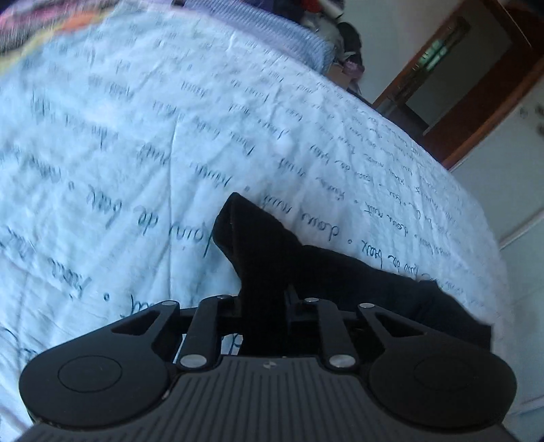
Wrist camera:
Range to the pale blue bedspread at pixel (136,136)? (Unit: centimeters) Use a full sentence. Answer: From where the picture was taken, the pale blue bedspread at pixel (136,136) is about 21.5 cm away.
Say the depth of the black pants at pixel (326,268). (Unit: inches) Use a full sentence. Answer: The distance from the camera to the black pants at pixel (326,268) is 8.5 in.
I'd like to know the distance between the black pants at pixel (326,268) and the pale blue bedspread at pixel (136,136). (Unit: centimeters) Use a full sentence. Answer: In the real scene, the black pants at pixel (326,268) and the pale blue bedspread at pixel (136,136) are separated by 22.1 cm, point to point.
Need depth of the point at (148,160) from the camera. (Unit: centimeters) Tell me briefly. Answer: The depth of the point at (148,160) is 20.7 cm.
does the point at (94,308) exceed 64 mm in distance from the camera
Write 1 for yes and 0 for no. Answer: 1
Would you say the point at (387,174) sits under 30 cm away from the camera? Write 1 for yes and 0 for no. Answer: 0
